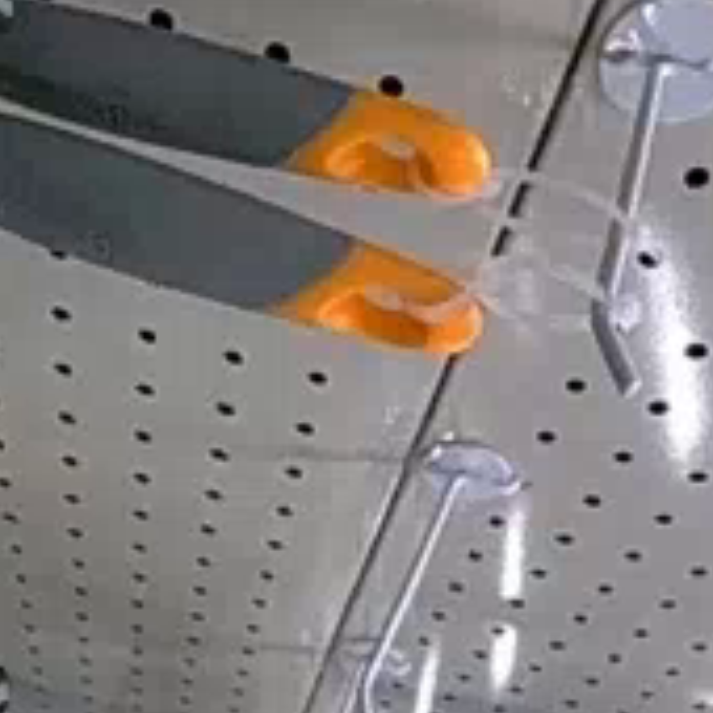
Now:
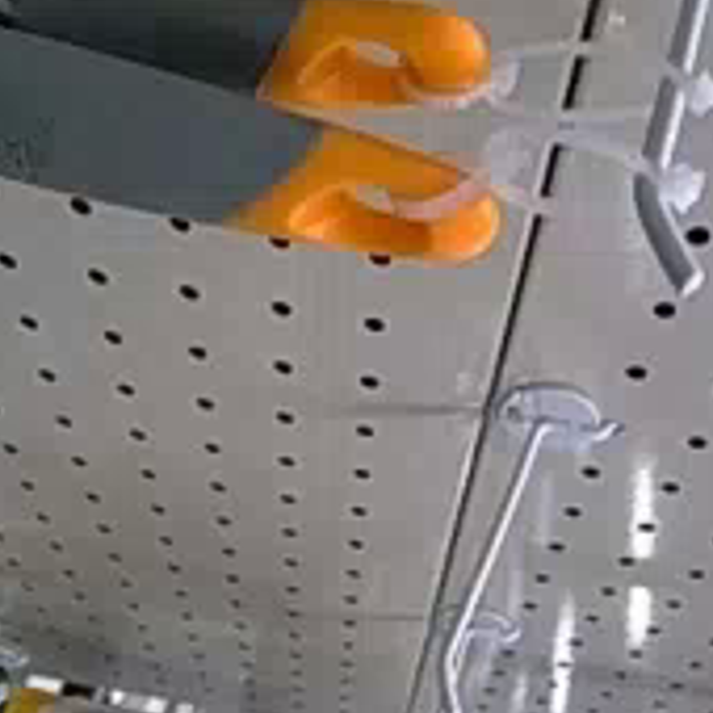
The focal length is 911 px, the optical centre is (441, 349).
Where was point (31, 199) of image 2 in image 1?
[9, 239]
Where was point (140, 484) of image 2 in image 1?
[62, 508]
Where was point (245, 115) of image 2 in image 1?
[295, 236]
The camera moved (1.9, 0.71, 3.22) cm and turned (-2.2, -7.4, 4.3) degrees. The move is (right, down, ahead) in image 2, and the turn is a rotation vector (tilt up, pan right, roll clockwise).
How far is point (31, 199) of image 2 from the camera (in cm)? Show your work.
Match in image 1: (9, 239)
Lens distortion: small
Without the rotation = (9, 239) rotated by (2.2, 7.4, -4.3) degrees = (136, 237)
Shift in x = 136 - 31 = 105 px
Pixels from centre = 136 - 441 = -305 px
Depth = (focal length * move right - pixels from centre * move ahead) / shift = (911 * 1.9 - (-305) * 3.22) / 105 = (1730.9 - (-982.1)) / 105 = 2713 / 105 = 25.8 cm
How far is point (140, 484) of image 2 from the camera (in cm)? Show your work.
Match in image 1: (62, 508)
Lens distortion: small
Without the rotation = (62, 508) rotated by (2.2, 7.4, -4.3) degrees = (206, 488)
Shift in x = 206 - 140 = 66 px
Pixels from centre = 206 - 441 = -235 px
Depth = (focal length * move right - pixels from centre * move ahead) / shift = (911 * 1.9 - (-235) * 3.22) / 66 = (1730.9 - (-756.7)) / 66 = 2487.6 / 66 = 37.7 cm
